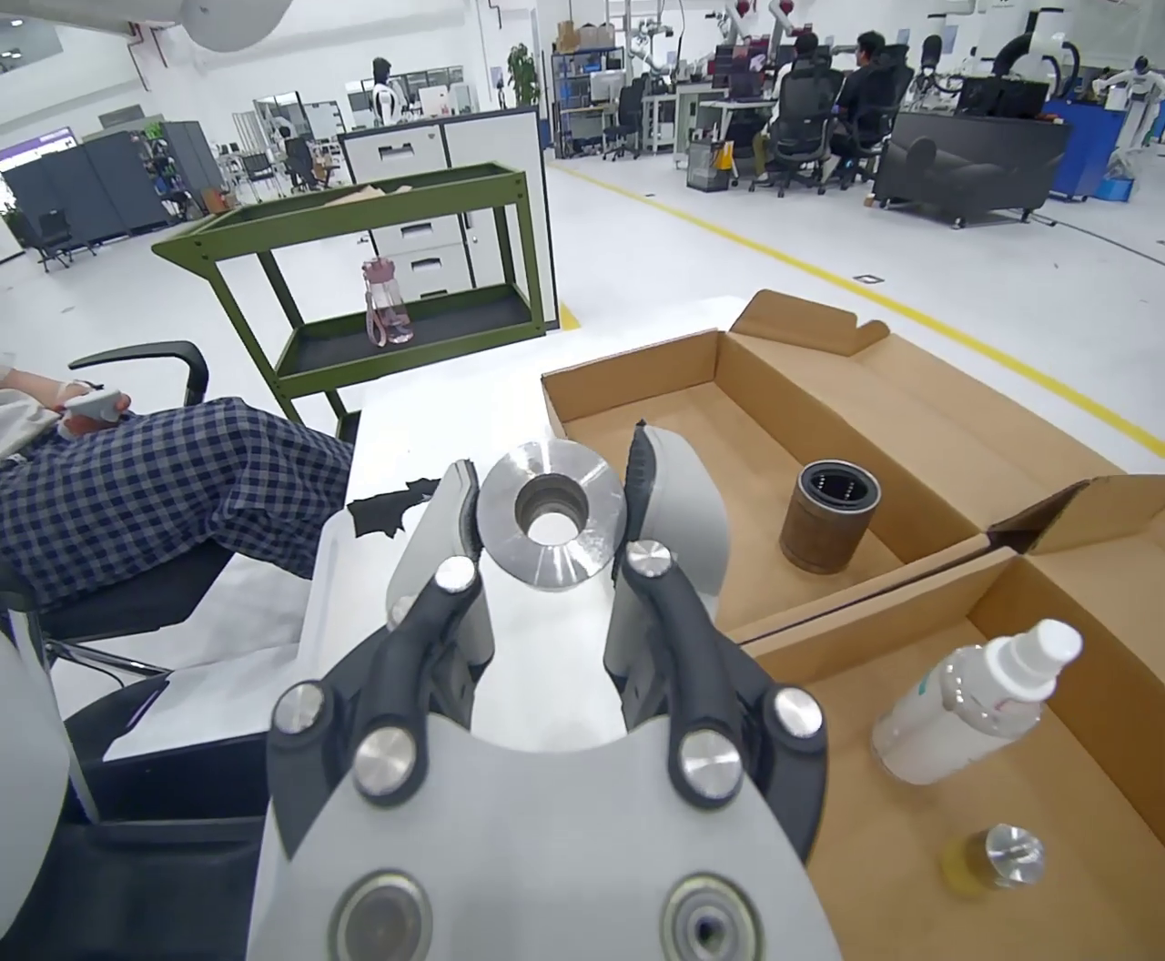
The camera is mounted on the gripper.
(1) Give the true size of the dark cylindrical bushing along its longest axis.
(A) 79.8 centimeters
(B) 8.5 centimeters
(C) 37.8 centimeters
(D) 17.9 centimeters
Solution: (B)
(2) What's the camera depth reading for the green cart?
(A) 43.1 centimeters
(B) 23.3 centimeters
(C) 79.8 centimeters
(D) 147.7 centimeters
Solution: (C)
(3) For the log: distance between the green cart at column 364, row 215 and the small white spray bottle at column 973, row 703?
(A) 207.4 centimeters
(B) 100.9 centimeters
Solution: (B)
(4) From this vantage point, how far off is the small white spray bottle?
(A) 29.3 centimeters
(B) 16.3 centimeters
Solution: (B)
